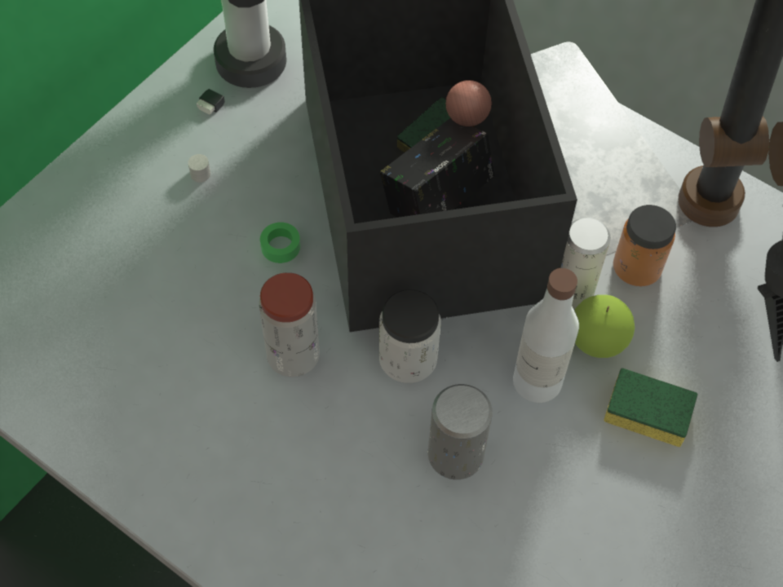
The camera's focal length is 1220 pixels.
[request] Tell me how far into the scene the jar at [644, 245] sits, measured from the camera.
A) 0.70 metres
B) 3.14 metres
C) 6.67 metres
D) 1.48 metres
[reply] D) 1.48 metres
[request] How far does the ball at [468, 103] sit from the jar at [644, 245]?
A) 0.28 metres
B) 0.18 metres
[reply] A) 0.28 metres
[request] Which is at less depth: pixel [280, 222] or pixel [593, 55]?
A) pixel [593, 55]
B) pixel [280, 222]
[reply] B) pixel [280, 222]
[request] What is the distance between the camera and the ball at [468, 103]?
A) 3.06 metres
B) 0.36 metres
C) 0.73 metres
D) 1.50 metres
[reply] D) 1.50 metres
[request] Is the gap between the camera and pixel [628, 400] smaller than 0.87 metres?
A) Yes
B) No
[reply] B) No
[request] Need depth of pixel [299, 285] from the camera.
A) 1.38 metres
B) 0.93 metres
[reply] A) 1.38 metres
[request] Can you estimate how far pixel [593, 55] is from pixel [599, 328]?
A) 0.92 metres
B) 1.33 metres
[reply] A) 0.92 metres
